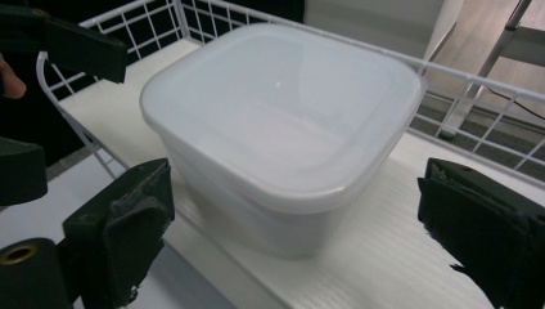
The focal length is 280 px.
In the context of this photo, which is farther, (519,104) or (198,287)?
(519,104)

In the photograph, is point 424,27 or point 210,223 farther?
point 424,27

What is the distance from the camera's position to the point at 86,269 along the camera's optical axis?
0.183 feet

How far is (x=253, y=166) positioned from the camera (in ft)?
0.363

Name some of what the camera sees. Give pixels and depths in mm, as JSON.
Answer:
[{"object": "tub", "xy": [283, 121], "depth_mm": 129}]

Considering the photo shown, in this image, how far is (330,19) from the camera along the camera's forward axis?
1.572m

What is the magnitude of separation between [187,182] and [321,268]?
9.8cm

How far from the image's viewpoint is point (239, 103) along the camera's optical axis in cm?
13.8

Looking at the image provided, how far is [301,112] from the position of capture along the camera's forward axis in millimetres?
132

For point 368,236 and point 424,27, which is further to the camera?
point 424,27

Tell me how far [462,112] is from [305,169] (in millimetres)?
1616

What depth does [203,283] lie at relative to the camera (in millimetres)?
335

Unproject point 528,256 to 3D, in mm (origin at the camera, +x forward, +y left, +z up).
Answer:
(60, -55, -22)

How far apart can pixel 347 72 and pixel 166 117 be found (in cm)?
9.7

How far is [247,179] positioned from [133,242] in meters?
0.049

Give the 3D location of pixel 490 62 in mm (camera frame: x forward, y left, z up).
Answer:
(1283, -1011, 424)

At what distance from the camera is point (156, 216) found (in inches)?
3.00

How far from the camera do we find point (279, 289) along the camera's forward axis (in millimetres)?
138
